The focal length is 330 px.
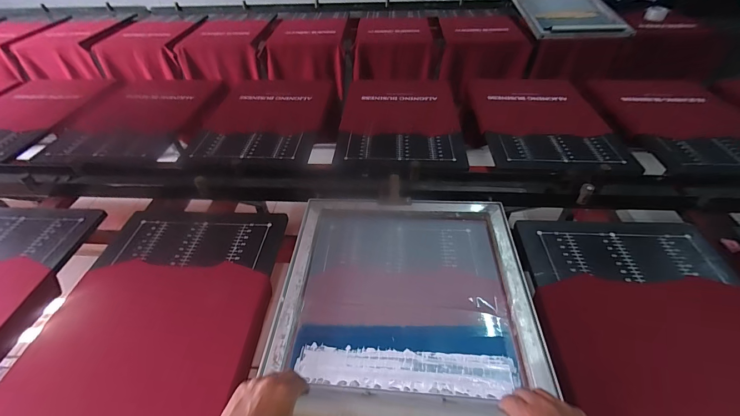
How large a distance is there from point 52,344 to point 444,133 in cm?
103.9

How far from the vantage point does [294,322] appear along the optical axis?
0.590 meters

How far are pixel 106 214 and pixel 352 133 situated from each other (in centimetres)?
69.8

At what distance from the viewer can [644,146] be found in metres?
1.029

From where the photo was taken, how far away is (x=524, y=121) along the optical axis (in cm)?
107.7

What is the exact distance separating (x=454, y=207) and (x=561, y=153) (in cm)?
42.0

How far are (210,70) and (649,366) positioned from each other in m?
1.974

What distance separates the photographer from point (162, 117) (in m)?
1.257

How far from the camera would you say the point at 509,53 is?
5.404ft

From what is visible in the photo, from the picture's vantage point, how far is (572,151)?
95.2 centimetres

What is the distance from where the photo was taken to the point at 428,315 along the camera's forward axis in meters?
0.652

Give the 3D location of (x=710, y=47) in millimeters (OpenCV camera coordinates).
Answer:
(1559, -733, 1495)

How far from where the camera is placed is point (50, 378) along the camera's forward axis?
58.1 cm

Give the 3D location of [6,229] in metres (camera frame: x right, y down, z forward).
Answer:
(-0.876, 0.053, 0.788)

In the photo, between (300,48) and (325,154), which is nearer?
(325,154)

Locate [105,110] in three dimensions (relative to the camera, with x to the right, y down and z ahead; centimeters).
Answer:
(-94.4, -35.1, 116.9)

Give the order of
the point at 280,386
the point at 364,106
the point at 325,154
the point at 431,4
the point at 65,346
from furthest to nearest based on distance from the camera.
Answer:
1. the point at 431,4
2. the point at 364,106
3. the point at 325,154
4. the point at 65,346
5. the point at 280,386

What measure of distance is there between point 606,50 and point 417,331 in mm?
1646

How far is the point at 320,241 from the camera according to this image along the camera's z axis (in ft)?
2.391

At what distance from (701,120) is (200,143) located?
1666 millimetres

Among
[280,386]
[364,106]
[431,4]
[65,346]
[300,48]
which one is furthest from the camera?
[431,4]

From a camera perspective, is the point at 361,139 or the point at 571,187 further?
the point at 361,139

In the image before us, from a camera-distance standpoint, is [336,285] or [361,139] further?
[361,139]
